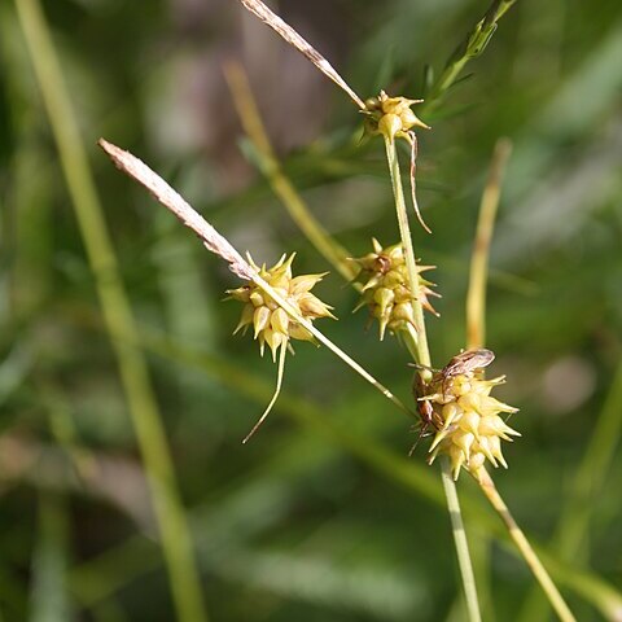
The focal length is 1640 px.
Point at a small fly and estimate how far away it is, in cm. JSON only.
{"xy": [443, 376], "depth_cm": 15.7}
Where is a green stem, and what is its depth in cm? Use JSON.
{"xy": [424, 358], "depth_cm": 16.1}
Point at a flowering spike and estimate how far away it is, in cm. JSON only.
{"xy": [468, 416], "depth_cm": 15.5}
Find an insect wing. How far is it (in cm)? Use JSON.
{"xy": [468, 362], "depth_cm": 15.7}
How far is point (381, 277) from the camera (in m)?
0.164
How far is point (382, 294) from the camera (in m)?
0.163
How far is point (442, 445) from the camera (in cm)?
15.8
